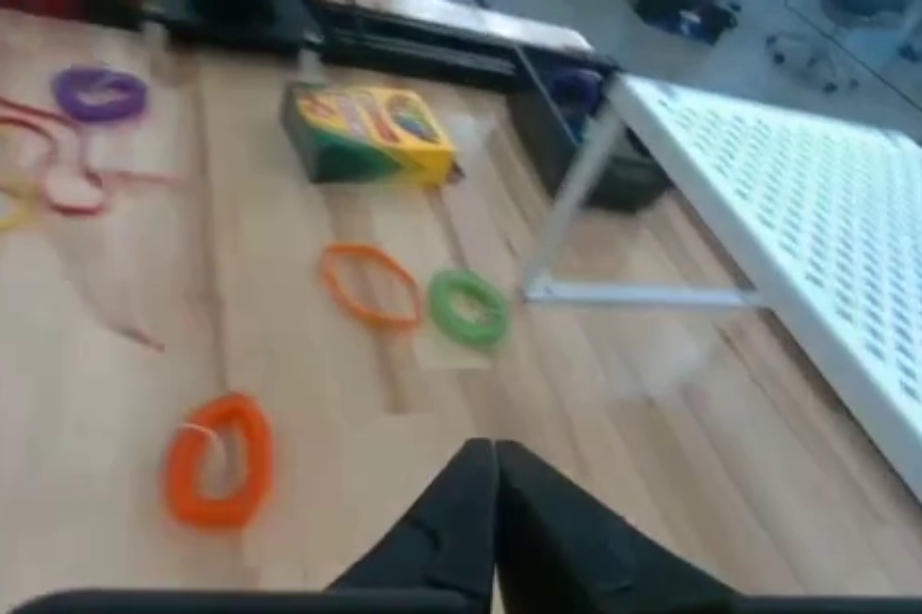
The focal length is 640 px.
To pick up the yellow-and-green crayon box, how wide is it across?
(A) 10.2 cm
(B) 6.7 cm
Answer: A
